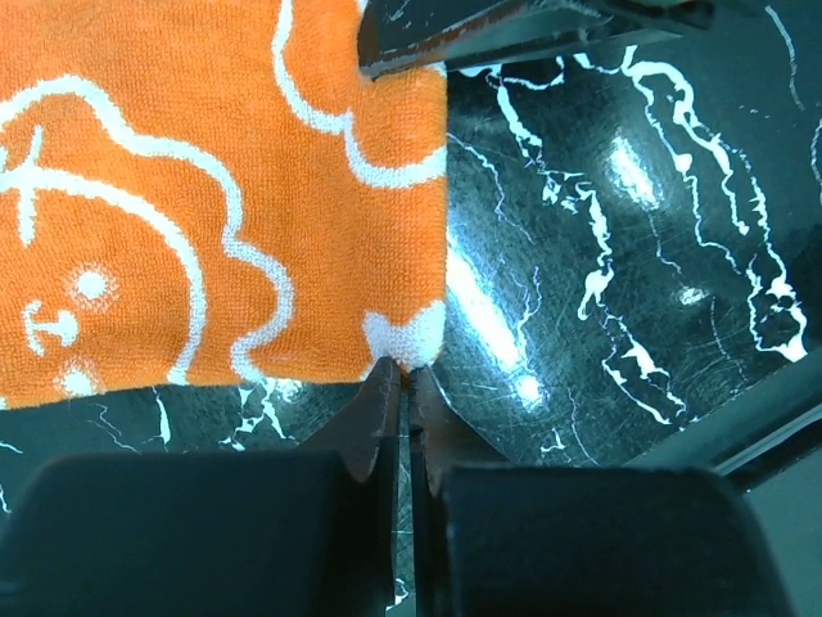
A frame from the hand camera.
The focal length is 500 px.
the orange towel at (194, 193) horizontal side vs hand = Left.
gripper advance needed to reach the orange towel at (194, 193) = 2 inches.
